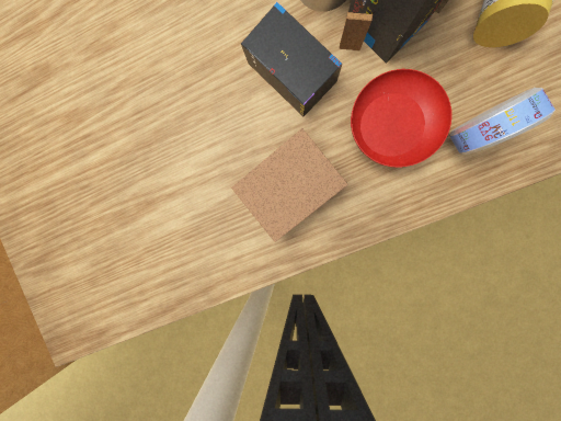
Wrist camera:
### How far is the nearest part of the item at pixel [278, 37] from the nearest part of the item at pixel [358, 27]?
35 millimeters.

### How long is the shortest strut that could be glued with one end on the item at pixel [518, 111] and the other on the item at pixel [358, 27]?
169 millimeters.

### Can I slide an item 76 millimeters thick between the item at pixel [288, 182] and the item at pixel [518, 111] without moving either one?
Yes.

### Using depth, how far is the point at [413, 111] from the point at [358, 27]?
131 millimeters.

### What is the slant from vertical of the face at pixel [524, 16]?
0 degrees.

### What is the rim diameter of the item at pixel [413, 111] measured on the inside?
124 millimeters.

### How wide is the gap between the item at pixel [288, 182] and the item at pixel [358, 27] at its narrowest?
138 millimeters.

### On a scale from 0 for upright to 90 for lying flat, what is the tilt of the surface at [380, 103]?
89 degrees.

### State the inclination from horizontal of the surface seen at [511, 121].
27 degrees.

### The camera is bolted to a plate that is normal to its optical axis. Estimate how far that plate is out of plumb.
84 degrees.

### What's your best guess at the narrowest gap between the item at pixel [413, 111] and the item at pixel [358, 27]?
56 millimeters.

